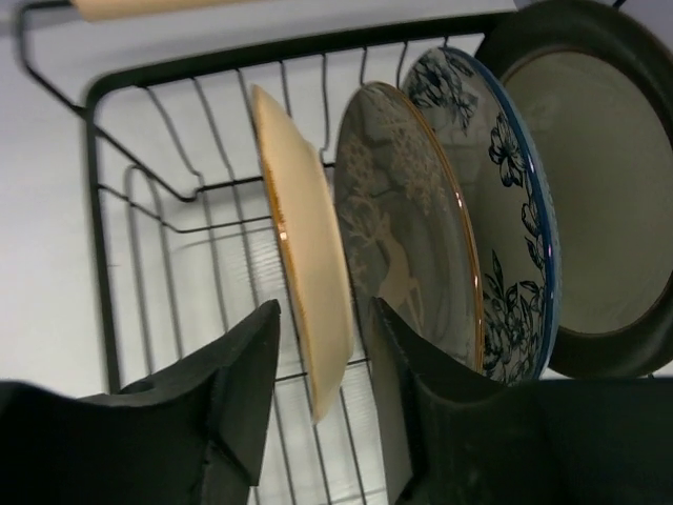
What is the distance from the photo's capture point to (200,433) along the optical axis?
0.066m

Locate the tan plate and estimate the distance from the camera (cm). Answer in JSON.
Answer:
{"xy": [305, 263], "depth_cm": 16.7}

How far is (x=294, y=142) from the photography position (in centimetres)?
19.2

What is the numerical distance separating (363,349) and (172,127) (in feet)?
0.869

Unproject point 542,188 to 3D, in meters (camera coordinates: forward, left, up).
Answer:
(0.159, -0.078, 0.026)

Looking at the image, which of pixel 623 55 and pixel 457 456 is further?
pixel 623 55

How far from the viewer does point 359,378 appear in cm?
34.7

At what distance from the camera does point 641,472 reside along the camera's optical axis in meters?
0.029

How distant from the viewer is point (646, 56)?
17.1 centimetres

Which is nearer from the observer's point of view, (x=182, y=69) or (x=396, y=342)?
(x=396, y=342)

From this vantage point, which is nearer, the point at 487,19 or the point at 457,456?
the point at 457,456

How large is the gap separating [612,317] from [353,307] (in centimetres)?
19.1

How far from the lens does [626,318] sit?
21.4cm

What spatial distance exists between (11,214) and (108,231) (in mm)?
84

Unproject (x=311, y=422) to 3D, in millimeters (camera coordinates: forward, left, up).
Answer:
(337, 22, -135)

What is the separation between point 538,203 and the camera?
16.0 centimetres

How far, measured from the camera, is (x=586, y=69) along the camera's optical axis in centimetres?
20.6

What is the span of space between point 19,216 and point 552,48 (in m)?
0.419
